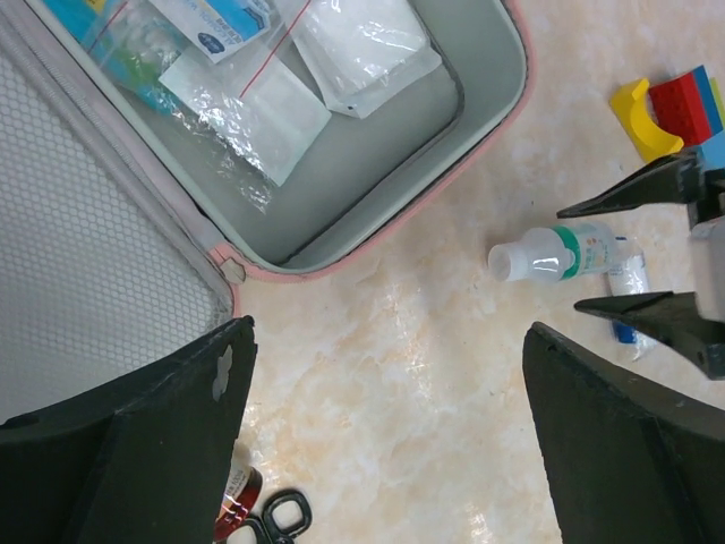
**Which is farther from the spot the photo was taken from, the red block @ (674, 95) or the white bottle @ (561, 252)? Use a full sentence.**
Between the red block @ (674, 95) and the white bottle @ (561, 252), the object deeper in the scene is the red block.

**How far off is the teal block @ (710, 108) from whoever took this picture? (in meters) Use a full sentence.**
The distance from the camera to the teal block @ (710, 108) is 0.452 meters.

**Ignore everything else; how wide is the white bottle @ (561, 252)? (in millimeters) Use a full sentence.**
To grasp the white bottle @ (561, 252), the gripper must open about 41 millimeters.

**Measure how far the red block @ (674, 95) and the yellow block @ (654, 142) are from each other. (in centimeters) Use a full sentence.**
The Euclidean distance from the red block @ (674, 95) to the yellow block @ (654, 142) measures 4.5 centimeters.

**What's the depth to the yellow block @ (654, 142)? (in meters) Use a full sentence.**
Measured from the camera, the yellow block @ (654, 142) is 0.449 meters away.

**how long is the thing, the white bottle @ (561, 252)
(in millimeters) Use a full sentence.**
Measured end to end, the white bottle @ (561, 252) is approximately 104 millimeters.

